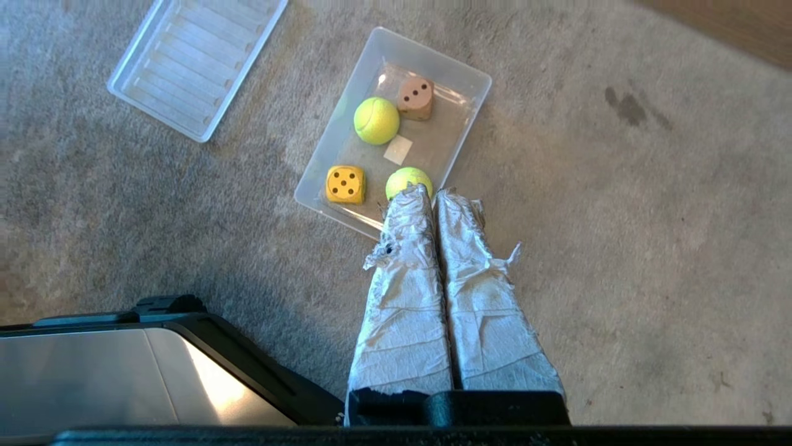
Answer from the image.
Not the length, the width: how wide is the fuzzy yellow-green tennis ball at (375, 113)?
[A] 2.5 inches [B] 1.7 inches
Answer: A
